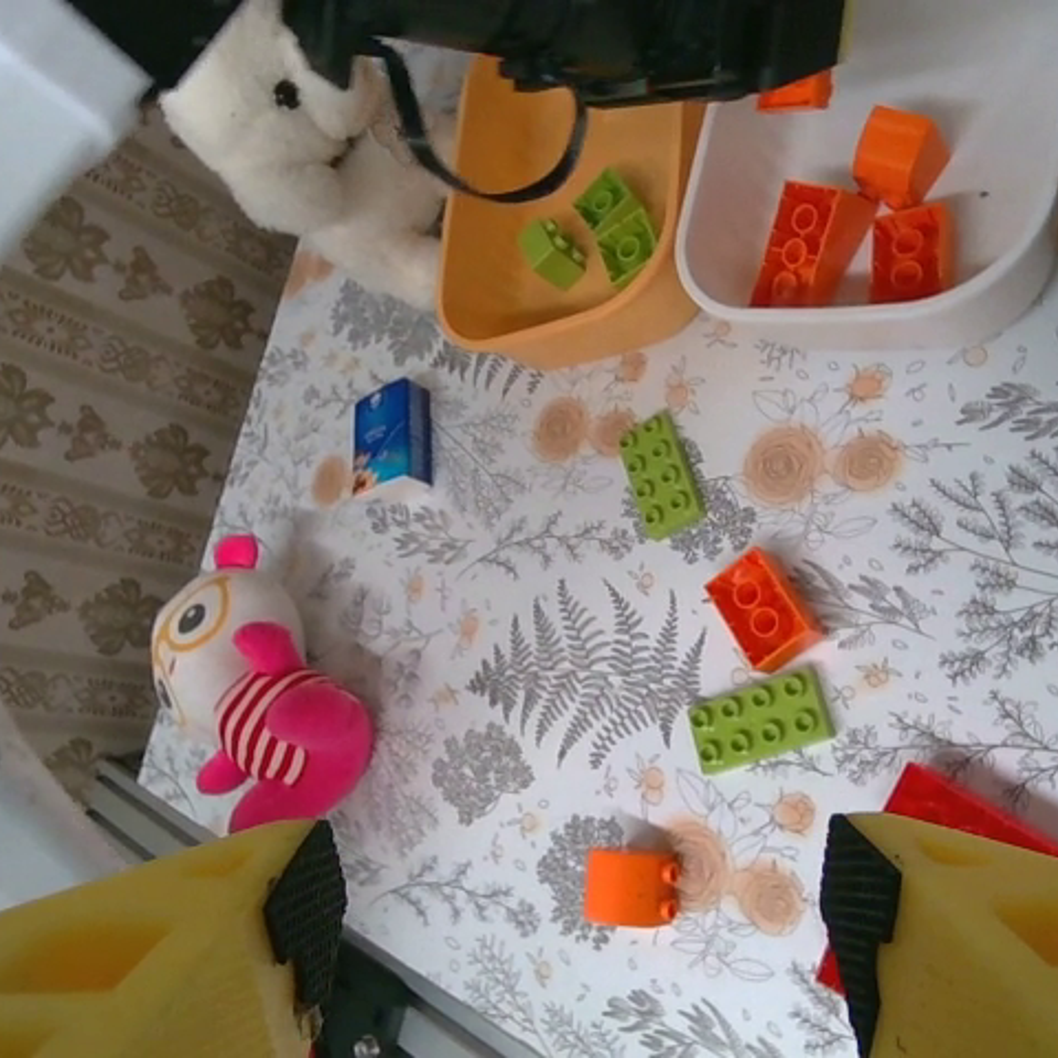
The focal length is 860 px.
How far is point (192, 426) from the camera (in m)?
0.773
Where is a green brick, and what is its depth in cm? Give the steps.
Position in the image: (759, 721)
Opposite edges: (695, 743), (822, 701)
Size in the image = √((822 − 695)² + (743 − 701)²) = 134 px
Real size ≈ 6.3 cm
Depth = focal length × real size / size in the image = 860 × 6.3 / 134 = 40.4 cm
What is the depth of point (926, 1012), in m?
0.070
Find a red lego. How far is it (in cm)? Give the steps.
Position in the image: (759, 605)
Opposite edges: (730, 566), (793, 656)
Size in the image = √((793 − 730)² + (656 − 566)²) = 110 px
Real size ≈ 5.0 cm
Depth = focal length × real size / size in the image = 860 × 5.0 / 110 = 39.1 cm
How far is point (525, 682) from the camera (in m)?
0.483
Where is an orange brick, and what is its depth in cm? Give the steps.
Position in the image: (902, 155)
Opposite edges: (860, 141), (938, 174)
Size in the image = √((938 − 860)² + (174 − 141)²) = 85 px
Real size ≈ 3.9 cm
Depth = focal length × real size / size in the image = 860 × 3.9 / 85 = 39.5 cm
